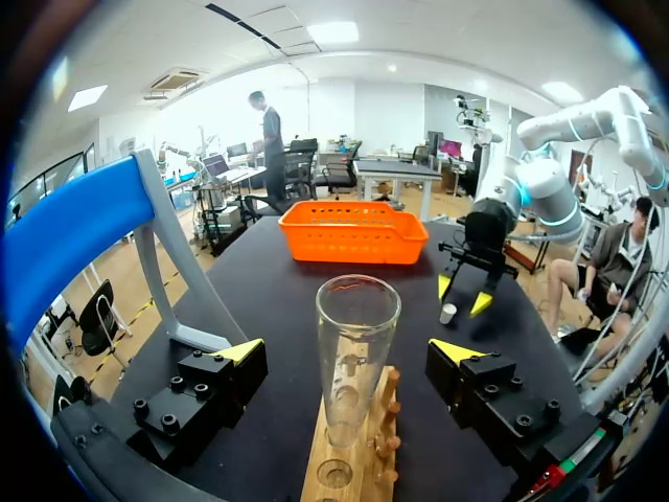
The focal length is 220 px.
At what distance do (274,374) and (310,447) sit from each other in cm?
10.4

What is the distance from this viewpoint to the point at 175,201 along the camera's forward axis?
3.587 m

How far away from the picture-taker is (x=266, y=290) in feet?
1.251

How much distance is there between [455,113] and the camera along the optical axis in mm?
3939

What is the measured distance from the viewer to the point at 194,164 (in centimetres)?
197.5

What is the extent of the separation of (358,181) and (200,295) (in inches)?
99.42

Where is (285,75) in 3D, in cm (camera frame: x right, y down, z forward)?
(-118.8, -373.1, 316.8)

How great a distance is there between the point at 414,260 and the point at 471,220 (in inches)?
6.69

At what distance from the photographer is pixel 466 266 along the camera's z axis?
0.443 meters

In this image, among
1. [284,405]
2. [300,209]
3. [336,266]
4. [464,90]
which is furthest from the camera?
[464,90]

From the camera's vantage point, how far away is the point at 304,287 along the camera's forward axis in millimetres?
389

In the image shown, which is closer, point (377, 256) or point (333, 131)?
point (377, 256)

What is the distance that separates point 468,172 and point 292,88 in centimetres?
427.3

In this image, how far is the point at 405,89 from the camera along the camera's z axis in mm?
3770

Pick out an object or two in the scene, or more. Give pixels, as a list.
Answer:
- clear glass test tube (358, 315)

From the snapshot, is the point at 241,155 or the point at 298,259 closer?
the point at 298,259

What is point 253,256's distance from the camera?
1.569 ft

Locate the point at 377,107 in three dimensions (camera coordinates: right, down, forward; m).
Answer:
(0.731, -3.448, 4.049)
